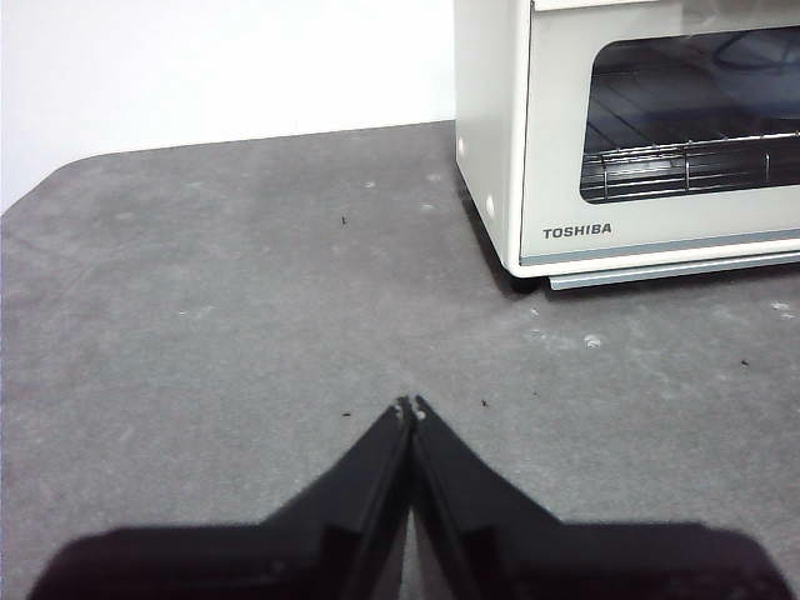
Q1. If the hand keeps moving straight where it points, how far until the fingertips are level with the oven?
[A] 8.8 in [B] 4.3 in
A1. A

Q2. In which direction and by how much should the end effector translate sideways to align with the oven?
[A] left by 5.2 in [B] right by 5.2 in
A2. B

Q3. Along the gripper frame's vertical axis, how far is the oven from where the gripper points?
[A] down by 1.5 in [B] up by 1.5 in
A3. B

